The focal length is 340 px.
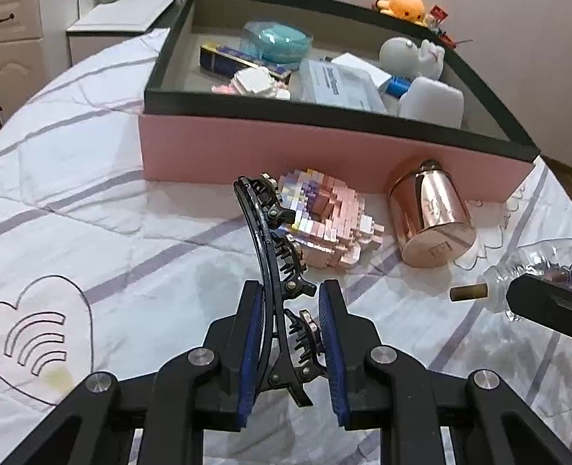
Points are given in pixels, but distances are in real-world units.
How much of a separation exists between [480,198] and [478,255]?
0.188ft

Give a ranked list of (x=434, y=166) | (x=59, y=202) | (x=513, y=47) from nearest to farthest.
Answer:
(x=59, y=202), (x=434, y=166), (x=513, y=47)

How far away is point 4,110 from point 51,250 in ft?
4.018

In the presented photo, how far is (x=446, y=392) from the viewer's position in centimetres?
7.0

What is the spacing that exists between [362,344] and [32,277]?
0.149 metres

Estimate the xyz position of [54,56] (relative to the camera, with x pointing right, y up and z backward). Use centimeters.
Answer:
(-74.9, 54.4, -79.7)

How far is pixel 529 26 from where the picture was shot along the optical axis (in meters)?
1.118

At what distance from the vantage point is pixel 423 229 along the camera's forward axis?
170mm

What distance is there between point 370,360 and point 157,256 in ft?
0.380

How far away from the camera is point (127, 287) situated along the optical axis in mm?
144

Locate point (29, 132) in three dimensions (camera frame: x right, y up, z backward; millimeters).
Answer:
(-178, 64, -178)

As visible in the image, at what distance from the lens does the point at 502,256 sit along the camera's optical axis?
0.211m

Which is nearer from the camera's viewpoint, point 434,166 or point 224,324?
point 224,324

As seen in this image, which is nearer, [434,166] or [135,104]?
[434,166]

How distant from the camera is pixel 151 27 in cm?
92.6

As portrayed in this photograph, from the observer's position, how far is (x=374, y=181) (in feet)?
0.683

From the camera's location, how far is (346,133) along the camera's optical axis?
0.176 metres
